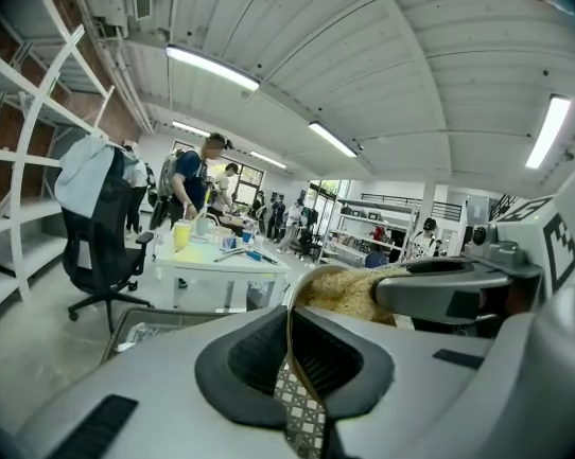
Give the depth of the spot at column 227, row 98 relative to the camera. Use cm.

Its depth is about 236.7 cm.

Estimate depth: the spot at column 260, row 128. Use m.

Approximately 3.363 m.

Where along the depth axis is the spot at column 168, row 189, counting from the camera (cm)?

About 124.5 cm.

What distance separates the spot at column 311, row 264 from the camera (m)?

About 3.868 m.

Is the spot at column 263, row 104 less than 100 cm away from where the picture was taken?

no

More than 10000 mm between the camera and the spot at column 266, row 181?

no

